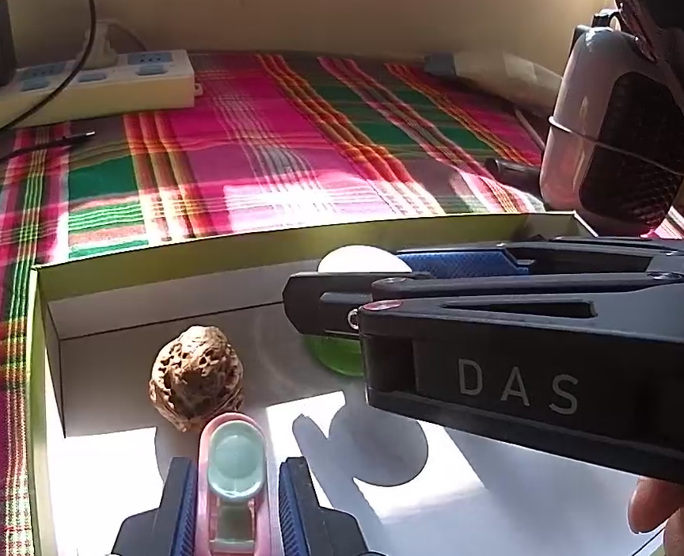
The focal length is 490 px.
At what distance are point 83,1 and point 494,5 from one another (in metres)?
0.443

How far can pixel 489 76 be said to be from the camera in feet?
1.490

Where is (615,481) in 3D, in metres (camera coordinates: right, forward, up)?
(0.112, 0.158, -0.072)

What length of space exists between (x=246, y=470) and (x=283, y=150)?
0.217 m

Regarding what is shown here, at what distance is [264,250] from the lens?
0.165m

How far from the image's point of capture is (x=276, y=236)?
16.4cm

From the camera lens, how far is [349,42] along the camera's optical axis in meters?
0.480

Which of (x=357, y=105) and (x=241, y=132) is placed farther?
(x=357, y=105)

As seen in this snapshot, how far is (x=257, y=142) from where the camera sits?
0.290 metres

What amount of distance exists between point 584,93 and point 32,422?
30.8 cm

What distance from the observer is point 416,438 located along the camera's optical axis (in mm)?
154

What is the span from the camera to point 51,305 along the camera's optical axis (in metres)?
0.138

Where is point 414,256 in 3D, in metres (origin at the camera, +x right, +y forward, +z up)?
(0.025, 0.169, 0.008)

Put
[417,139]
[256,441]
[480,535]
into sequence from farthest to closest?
[417,139], [480,535], [256,441]

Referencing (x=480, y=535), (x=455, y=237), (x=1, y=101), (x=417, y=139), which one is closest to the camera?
(x=480, y=535)

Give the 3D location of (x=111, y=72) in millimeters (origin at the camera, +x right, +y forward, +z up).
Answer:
(-152, 296, 151)

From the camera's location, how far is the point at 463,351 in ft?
0.230

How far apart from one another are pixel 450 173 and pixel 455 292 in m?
0.231

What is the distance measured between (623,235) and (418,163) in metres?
0.156

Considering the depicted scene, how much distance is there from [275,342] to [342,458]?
4.9 cm

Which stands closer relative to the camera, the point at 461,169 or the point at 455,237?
the point at 455,237

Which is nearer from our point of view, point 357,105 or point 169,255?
point 169,255

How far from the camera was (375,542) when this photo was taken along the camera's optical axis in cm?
12.4
